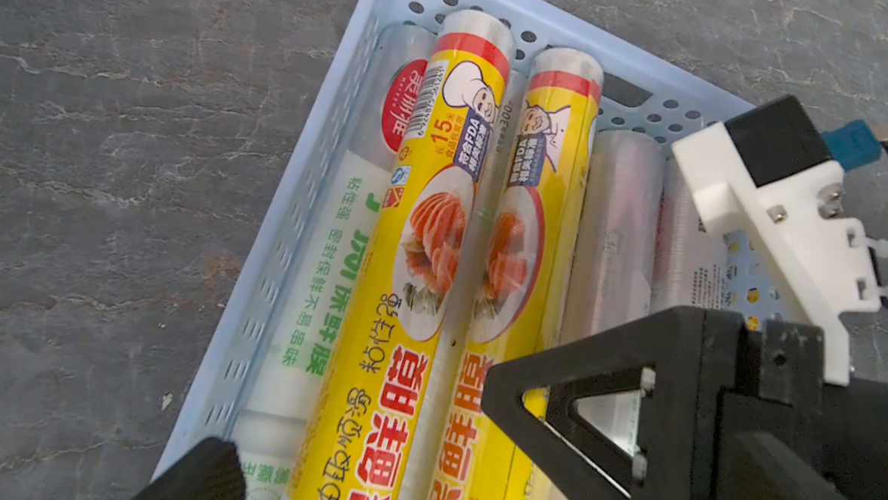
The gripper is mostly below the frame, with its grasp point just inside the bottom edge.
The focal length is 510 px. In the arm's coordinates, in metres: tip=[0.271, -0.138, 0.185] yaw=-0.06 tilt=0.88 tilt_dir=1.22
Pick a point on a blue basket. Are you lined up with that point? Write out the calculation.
Blue basket: pixel (660, 102)
Going straight down, the gripper lands at: (390, 432)
Offset right in the picture ≈ 0.146 m
Offset up in the picture ≈ 0.154 m
Picture right, in the arm's axes = (cos(yaw), sin(yaw)) = (cos(-0.06), sin(-0.06)) = (0.998, -0.060)
Picture up, in the arm's axes = (-sin(yaw), cos(yaw)) = (0.060, 0.998)
Move = offset right × picture right + offset up × picture up = 0.146 × (0.998, -0.060) + 0.154 × (0.060, 0.998) = (0.155, 0.145) m
New position = tip + move = (0.271, -0.138) + (0.155, 0.145) = (0.426, 0.007) m
Distance to move = √(0.155² + 0.145²) = 0.212 m
Lined up (within 0.02 m)? 0.212 ≥ 0.02, so no
